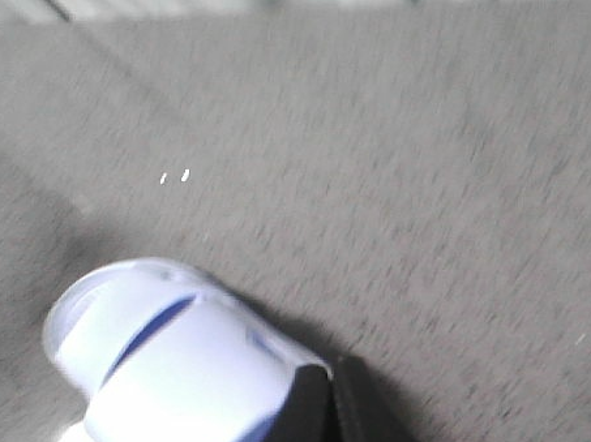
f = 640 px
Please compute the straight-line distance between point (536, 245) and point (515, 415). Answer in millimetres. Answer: About 91 millimeters.
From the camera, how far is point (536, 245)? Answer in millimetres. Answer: About 330 millimeters.
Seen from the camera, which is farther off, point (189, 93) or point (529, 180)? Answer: Point (189, 93).
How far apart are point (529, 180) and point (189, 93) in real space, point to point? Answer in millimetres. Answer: About 371 millimeters.
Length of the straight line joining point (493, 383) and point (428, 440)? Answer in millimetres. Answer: About 42 millimeters.
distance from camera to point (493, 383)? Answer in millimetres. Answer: About 302 millimeters.
